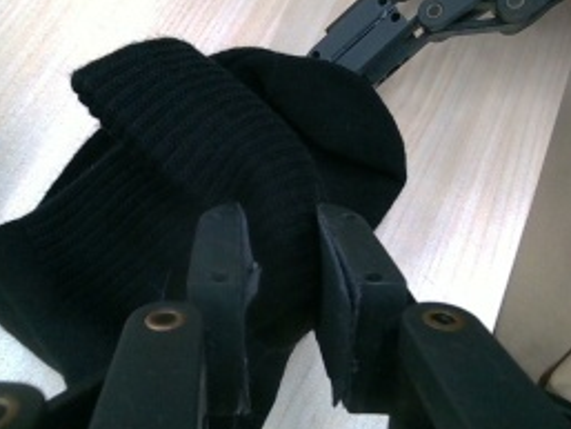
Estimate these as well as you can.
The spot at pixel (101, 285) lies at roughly 11.8 centimeters from the camera.
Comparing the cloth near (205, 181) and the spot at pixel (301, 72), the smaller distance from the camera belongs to the cloth near (205, 181).
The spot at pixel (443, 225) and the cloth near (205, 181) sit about 11.7 centimeters from each other.
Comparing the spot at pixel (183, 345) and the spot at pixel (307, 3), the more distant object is the spot at pixel (307, 3).
